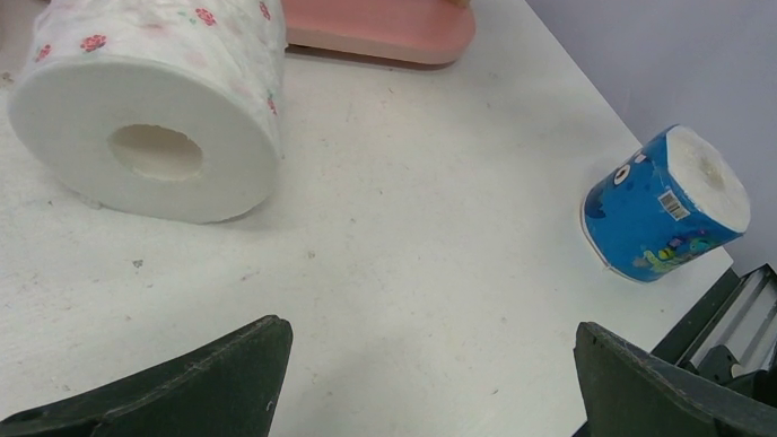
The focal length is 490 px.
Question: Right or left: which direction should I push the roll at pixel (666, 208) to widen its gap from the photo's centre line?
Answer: right

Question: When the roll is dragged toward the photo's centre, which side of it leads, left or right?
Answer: left

